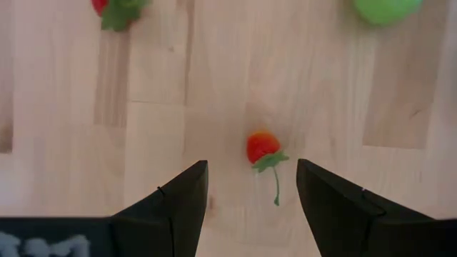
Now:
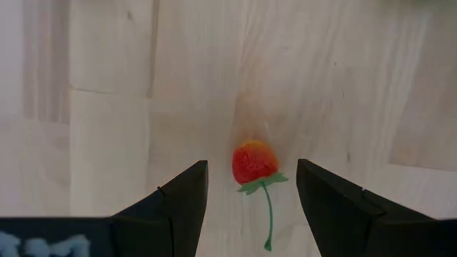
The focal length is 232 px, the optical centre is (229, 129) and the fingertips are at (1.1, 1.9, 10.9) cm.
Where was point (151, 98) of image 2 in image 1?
[186, 106]
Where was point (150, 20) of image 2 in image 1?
[185, 52]
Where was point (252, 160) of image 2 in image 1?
[260, 144]
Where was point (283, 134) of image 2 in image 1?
[282, 126]
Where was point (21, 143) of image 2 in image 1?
[90, 144]
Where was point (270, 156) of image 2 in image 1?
[274, 141]
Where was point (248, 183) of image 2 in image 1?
[258, 160]
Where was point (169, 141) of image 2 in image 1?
[198, 135]
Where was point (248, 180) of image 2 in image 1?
[258, 159]
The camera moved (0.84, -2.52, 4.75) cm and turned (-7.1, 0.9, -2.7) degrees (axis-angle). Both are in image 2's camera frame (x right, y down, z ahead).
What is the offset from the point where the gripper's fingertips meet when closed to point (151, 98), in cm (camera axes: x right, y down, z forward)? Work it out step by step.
Same point in image 1: (186, 106)
Lens distortion: small
Corrected for the turn = (186, 106) rotated by (7.1, -0.9, 2.7) degrees = (183, 74)
Parallax in x = 183 - 151 = 32 px
Pixels from centre = 183 - 229 = -46 px
Depth = (focal length * move right - pixels from centre * move ahead) / parallax = (232 * 0.84 - (-46) * 4.75) / 32 = (194.88 - (-218.5)) / 32 = 413.38 / 32 = 12.9 cm
Right of the camera = (x - centre x) * depth / focal length = (151 - 229) * 12.9 / 232 = -4.3 cm
Down from the camera = (y - centre y) * depth / focal length = (98 - 129) * 12.9 / 232 = -1.7 cm
Offset = (right, down, depth) - fingertips = (-4.3, -1.7, 12.9) - (1.1, 1.9, 10.9) = (-5.4, -3.6, 2.0) cm
Between the fingers? no
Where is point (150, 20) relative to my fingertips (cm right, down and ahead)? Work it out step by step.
Same point in image 1: (185, 52)
Lens distortion: small
Corrected for the turn = (185, 52) rotated by (7.1, -0.9, 2.7) degrees = (183, 16)
Parallax in x = 183 - 150 = 33 px
Pixels from centre = 183 - 229 = -46 px
Depth = (focal length * move right - pixels from centre * move ahead) / parallax = (232 * 0.84 - (-46) * 4.75) / 33 = (194.88 - (-218.5)) / 33 = 413.38 / 33 = 12.5 cm
Right of the camera = (x - centre x) * depth / focal length = (150 - 229) * 12.5 / 232 = -4.3 cm
Down from the camera = (y - centre y) * depth / focal length = (20 - 129) * 12.5 / 232 = -5.9 cm
Offset = (right, down, depth) - fingertips = (-4.3, -5.9, 12.5) - (1.1, 1.9, 10.9) = (-5.4, -7.8, 1.6) cm
Between the fingers? no
